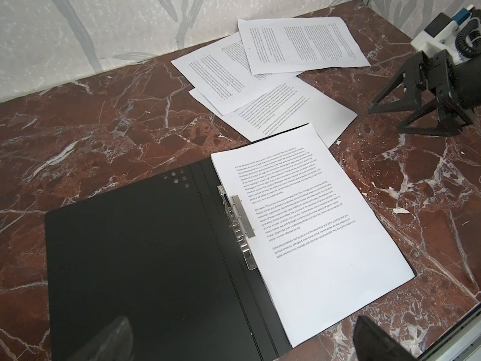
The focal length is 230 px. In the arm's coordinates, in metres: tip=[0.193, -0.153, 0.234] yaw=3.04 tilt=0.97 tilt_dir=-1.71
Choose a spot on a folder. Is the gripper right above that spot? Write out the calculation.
Folder: pixel (147, 251)
Going straight down, the gripper lands at: (232, 334)
Error right in the image ~ -0.126 m
Error up in the image ~ 0.103 m
Image right, in the arm's axes = (cos(yaw), sin(yaw)) = (cos(3.04), sin(3.04)) = (-0.995, 0.101)
Image up, in the arm's axes = (-sin(yaw), cos(yaw)) = (-0.101, -0.995)
Move = error right * image right + error up * image up = -0.126 * (-0.995, 0.101) + 0.103 * (-0.101, -0.995) = (0.115, -0.115) m
Target = tip + move = (0.193, -0.153) + (0.115, -0.115) = (0.308, -0.268) m
Distance to move = sqrt(0.115**2 + (-0.115)**2) = 0.163 m
Lined up (within 0.02 m)? 0.163 >= 0.02, so no
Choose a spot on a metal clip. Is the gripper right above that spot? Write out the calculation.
Metal clip: pixel (239, 226)
Going straight down, the gripper lands at: (232, 334)
Error right in the image ~ 0.011 m
Error up in the image ~ 0.137 m
Image right, in the arm's axes = (cos(yaw), sin(yaw)) = (cos(3.04), sin(3.04)) = (-0.995, 0.101)
Image up, in the arm's axes = (-sin(yaw), cos(yaw)) = (-0.101, -0.995)
Move = error right * image right + error up * image up = 0.011 * (-0.995, 0.101) + 0.137 * (-0.101, -0.995) = (-0.025, -0.135) m
Target = tip + move = (0.193, -0.153) + (-0.025, -0.135) = (0.168, -0.288) m
Distance to move = sqrt((-0.025)**2 + (-0.135)**2) = 0.137 m
Lined up (within 0.02 m)? 0.137 >= 0.02, so no
